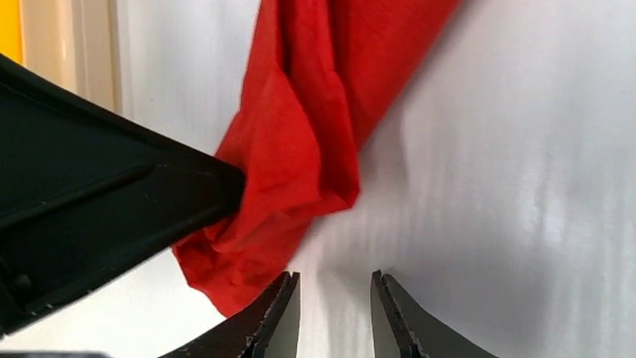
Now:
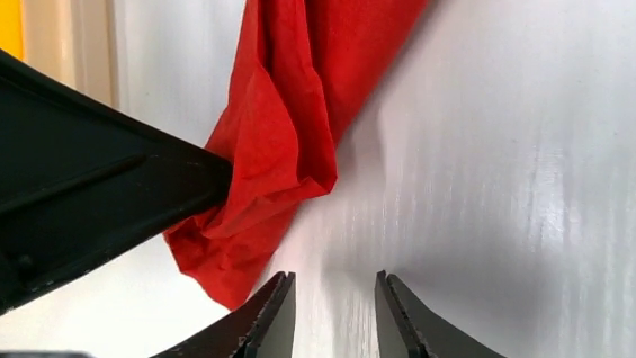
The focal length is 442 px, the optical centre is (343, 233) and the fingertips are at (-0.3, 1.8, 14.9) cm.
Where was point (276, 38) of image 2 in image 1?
[295, 40]
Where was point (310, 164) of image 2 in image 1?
[331, 177]
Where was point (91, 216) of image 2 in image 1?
[93, 235]
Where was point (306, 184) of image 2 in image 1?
[328, 197]
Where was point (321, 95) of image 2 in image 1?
[343, 101]
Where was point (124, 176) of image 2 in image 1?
[128, 191]
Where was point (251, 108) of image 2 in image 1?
[267, 115]
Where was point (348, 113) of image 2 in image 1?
[371, 121]
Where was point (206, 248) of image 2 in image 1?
[215, 260]
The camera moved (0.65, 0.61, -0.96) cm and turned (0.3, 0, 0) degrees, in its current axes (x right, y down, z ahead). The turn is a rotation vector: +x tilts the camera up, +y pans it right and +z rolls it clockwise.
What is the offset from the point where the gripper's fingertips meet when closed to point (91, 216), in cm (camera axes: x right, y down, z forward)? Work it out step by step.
Same point in image 1: (93, 235)
Lens distortion: small
Corrected for the turn = (93, 235) rotated by (-0.3, 0, 0) degrees = (93, 237)
Disparity in y = 237 - 216 = 21 px
Pixels from centre = 237 - 233 = 4 px
Depth = (focal length * move down - pixels from centre * move ahead) / disparity = (442 * 0.61 - 4 * (-0.96)) / 21 = (269.62 - (-3.84)) / 21 = 273.46 / 21 = 13.0 cm
Right of the camera = (x - centre x) * depth / focal length = (91 - 343) * 13.0 / 442 = -7.4 cm
Down from the camera = (y - centre y) * depth / focal length = (216 - 233) * 13.0 / 442 = -0.5 cm
Offset = (right, down, depth) - fingertips = (-7.4, -0.5, 13.0) - (-0.3, 1.8, 14.9) = (-7.1, -2.3, -1.9) cm
Between the fingers? no
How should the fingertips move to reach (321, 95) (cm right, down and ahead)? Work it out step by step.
Same point in image 1: (343, 101)
Lens distortion: small
Corrected for the turn = (343, 101) rotated by (-0.3, 0, 0) degrees = (343, 104)
Disparity in x = 343 - 321 = 22 px
Pixels from centre = 343 - 343 = 0 px
Depth = (focal length * move right - pixels from centre * move ahead) / disparity = (442 * 0.65 - 0 * (-0.96)) / 22 = (287.3 - 0) / 22 = 287.3 / 22 = 13.1 cm
Right of the camera = (x - centre x) * depth / focal length = (321 - 343) * 13.1 / 442 = -0.7 cm
Down from the camera = (y - centre y) * depth / focal length = (95 - 233) * 13.1 / 442 = -4.1 cm
Offset = (right, down, depth) - fingertips = (-0.7, -4.1, 13.1) - (-0.3, 1.8, 14.9) = (-0.4, -5.9, -1.8) cm
Between the fingers? no
